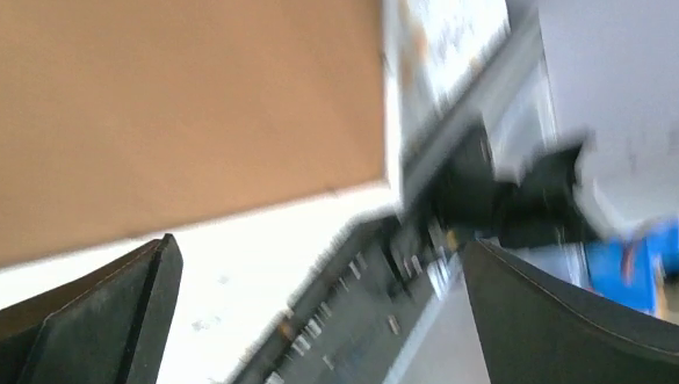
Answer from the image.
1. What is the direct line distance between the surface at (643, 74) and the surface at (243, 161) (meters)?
I get 0.571 meters.
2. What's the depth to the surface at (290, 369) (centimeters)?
About 35.5 centimeters from the camera.
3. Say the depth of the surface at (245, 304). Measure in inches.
It's 12.6 inches away.
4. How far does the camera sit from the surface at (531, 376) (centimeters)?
I'd estimate 10.1 centimeters.
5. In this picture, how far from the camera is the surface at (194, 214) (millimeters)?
It's 260 millimeters away.
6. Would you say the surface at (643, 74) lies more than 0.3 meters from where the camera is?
yes
